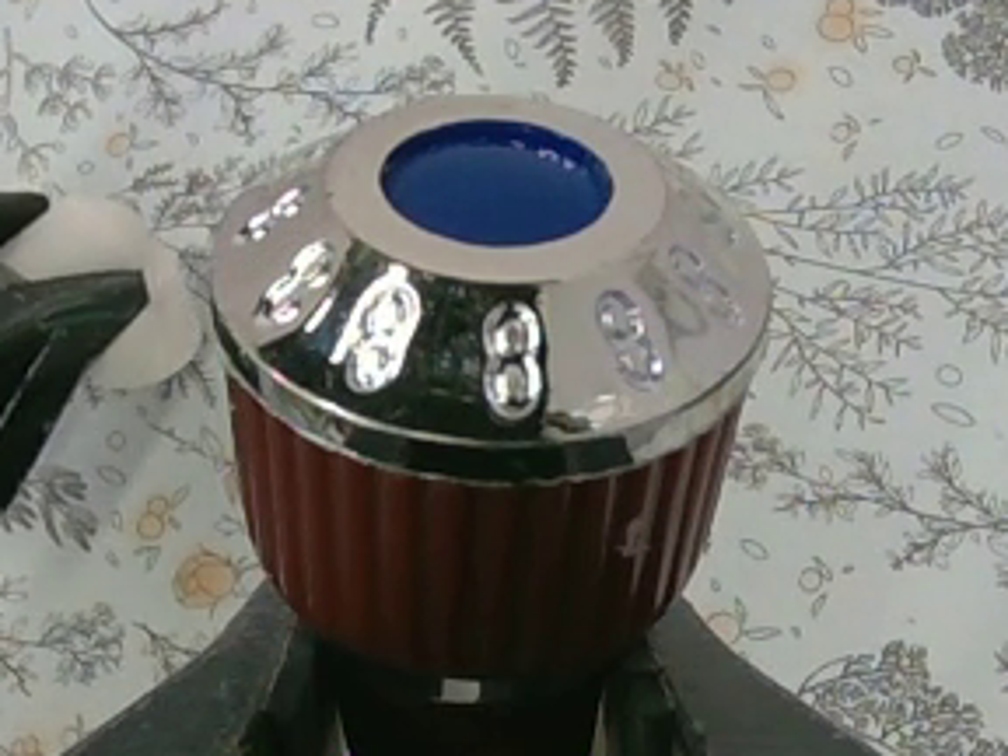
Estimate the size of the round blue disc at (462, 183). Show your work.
Real size: about 1.6 cm
Edge pixels: (383, 183), (610, 183)
Apparent size = 610 - 383 = 227 px
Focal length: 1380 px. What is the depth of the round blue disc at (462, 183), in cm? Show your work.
Distance = focal length * real size / apparent size = 1380 * 1.6 / 227 = 9.7 cm
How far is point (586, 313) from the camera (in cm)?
8.5
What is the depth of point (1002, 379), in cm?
36.0
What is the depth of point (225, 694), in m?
0.100
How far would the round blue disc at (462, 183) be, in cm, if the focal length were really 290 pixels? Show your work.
Distance = focal length * real size / apparent size = 290 * 1.6 / 227 = 2.0 cm
